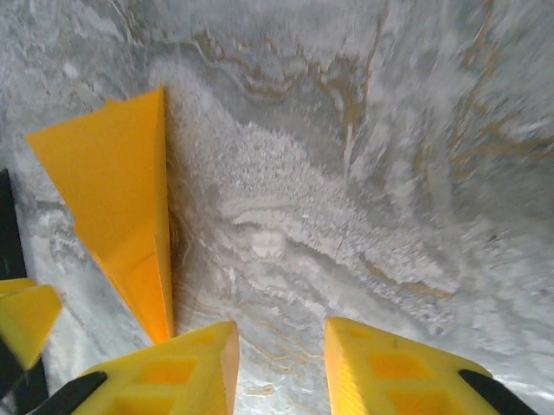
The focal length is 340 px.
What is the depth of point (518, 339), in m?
0.116
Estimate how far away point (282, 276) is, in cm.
18.1
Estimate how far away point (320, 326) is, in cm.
16.9
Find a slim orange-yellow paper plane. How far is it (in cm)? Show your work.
Position in the image: (102, 157)
Edge pixels: (94, 112), (172, 299)
Span in pixels = sqrt((172 - 94)^2 + (299 - 112)^2) = 203 px
Actual span: about 13.9 cm
Distance = focal length * actual span / span in pixels = 340 * 13.9 / 203 = 23.3 cm
